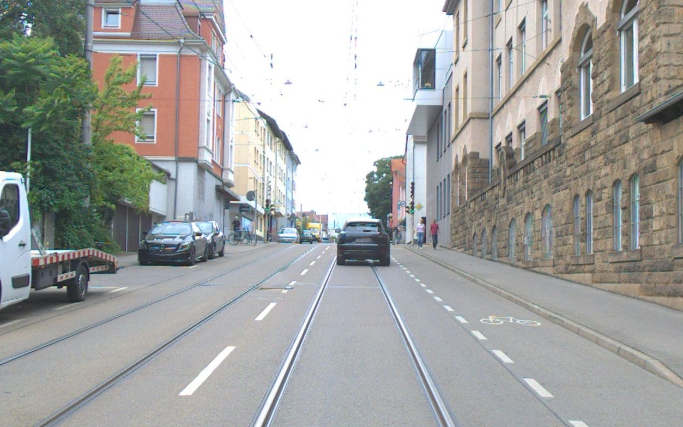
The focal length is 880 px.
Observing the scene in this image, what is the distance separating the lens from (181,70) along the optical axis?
2039 inches

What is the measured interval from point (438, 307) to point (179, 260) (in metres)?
14.4

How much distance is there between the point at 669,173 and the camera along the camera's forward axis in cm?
1582

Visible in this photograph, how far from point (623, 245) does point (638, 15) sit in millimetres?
4659

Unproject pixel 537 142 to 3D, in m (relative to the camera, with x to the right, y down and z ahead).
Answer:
(7.23, -2.50, 32.29)

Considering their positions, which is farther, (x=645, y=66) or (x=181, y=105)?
(x=181, y=105)

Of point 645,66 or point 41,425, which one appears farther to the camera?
point 645,66

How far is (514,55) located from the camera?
3699 cm

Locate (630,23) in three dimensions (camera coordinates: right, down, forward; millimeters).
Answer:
(6292, -3948, 18951)

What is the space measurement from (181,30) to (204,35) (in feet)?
13.7

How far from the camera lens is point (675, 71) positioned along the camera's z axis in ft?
53.2

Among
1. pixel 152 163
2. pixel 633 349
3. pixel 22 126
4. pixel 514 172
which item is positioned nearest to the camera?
pixel 633 349

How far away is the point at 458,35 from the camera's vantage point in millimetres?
49369

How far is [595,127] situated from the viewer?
20.7m

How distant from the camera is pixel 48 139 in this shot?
26.7 m

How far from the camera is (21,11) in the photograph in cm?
3268

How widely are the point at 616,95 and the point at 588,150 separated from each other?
7.26 ft

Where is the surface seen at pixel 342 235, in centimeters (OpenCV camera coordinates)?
(3, 77, 3171)

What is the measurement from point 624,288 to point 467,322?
586cm

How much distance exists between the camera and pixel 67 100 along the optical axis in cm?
2578

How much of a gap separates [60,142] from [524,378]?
2263 cm

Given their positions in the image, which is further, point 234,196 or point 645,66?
point 234,196

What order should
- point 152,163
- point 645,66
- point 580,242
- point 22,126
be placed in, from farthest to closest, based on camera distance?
point 152,163, point 22,126, point 580,242, point 645,66
